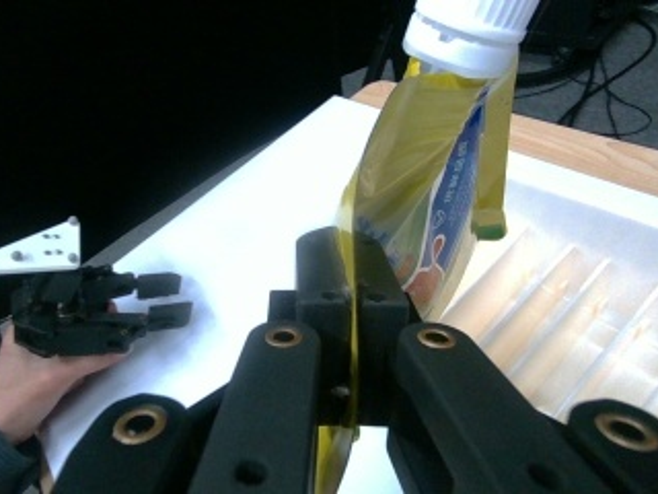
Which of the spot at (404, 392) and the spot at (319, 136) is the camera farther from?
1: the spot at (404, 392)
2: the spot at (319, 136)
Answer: 2
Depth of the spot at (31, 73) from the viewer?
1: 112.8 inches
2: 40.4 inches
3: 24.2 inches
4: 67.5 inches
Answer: 3
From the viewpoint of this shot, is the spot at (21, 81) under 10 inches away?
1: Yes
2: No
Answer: 2
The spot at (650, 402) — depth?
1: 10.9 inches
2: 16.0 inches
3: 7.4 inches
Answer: 1
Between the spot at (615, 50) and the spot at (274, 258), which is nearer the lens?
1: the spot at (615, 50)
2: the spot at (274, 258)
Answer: 2
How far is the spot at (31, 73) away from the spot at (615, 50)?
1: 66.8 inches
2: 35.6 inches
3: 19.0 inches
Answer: 1
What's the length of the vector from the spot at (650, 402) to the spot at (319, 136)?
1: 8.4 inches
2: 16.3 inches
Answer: 2
